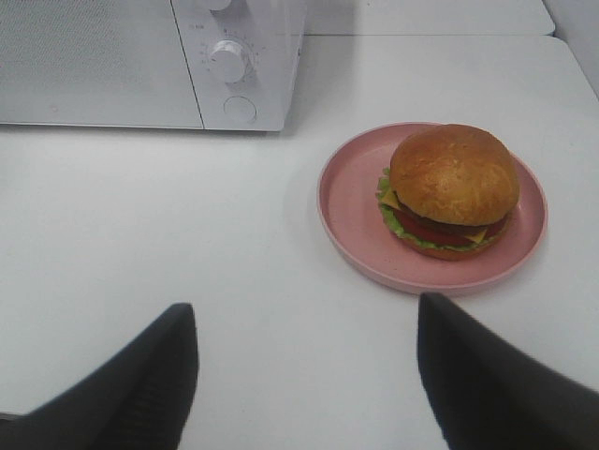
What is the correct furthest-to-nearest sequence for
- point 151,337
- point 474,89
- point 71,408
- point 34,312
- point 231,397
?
point 474,89 → point 34,312 → point 231,397 → point 151,337 → point 71,408

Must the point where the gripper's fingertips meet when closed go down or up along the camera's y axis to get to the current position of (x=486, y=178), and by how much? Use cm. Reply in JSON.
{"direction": "up", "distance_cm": 5.4}

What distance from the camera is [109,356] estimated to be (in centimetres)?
37.7

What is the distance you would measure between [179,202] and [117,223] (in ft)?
0.208

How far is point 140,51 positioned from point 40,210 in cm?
19.3

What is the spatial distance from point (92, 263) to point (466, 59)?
532mm

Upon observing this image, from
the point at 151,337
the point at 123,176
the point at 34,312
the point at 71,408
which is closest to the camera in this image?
the point at 71,408

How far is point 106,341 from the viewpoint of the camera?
1.267 feet

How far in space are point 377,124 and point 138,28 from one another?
0.278 meters

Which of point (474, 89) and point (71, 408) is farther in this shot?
point (474, 89)

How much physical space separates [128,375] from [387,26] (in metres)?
0.719

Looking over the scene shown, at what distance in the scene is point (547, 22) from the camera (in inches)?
27.61

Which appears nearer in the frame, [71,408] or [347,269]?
[71,408]

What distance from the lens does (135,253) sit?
0.445m

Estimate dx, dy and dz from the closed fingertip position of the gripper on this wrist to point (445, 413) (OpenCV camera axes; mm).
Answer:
(32, 14, -17)

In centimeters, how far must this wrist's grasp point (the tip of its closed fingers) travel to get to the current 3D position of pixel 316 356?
26.4

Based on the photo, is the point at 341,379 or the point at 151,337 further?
the point at 341,379

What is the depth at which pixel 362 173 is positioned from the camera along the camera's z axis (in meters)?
0.492

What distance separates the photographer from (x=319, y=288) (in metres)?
0.411

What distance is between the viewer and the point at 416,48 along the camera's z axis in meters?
0.669

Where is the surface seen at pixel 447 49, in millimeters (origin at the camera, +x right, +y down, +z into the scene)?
(208, -224, 663)

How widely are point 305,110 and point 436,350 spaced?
19.76 inches

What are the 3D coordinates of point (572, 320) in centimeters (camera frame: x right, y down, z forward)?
(21.9, 9.0, 38.1)

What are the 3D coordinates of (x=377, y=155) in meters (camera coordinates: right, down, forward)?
(0.084, -0.058, 0.508)

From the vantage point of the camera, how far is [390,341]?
37.5cm

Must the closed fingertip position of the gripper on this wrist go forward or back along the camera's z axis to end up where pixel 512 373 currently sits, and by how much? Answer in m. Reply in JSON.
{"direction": "back", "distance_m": 0.041}

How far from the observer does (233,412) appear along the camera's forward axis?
0.345 meters
